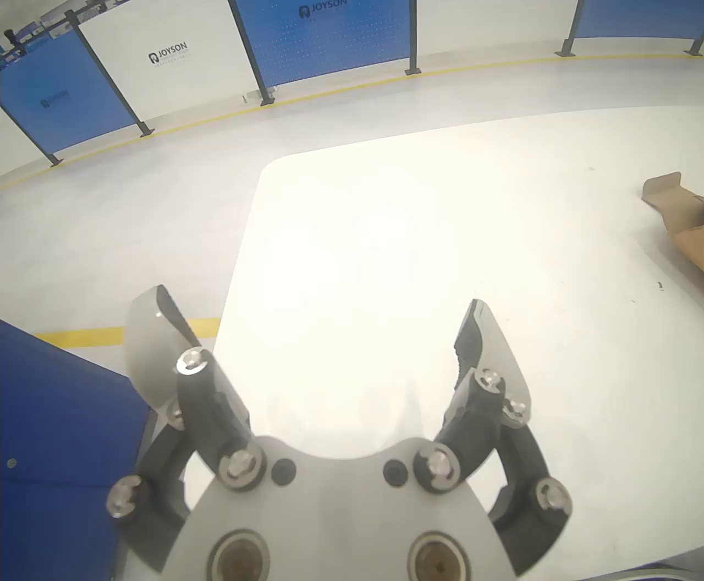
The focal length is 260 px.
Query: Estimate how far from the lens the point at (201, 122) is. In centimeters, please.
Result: 286.5 centimeters.
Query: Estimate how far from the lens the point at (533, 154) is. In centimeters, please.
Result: 40.0 centimeters.
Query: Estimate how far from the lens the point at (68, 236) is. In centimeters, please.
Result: 205.4 centimeters.
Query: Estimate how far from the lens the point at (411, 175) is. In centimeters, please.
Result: 42.2 centimeters.
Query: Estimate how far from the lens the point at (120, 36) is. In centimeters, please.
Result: 215.7 centimeters.
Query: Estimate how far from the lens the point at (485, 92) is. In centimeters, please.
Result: 205.1 centimeters.
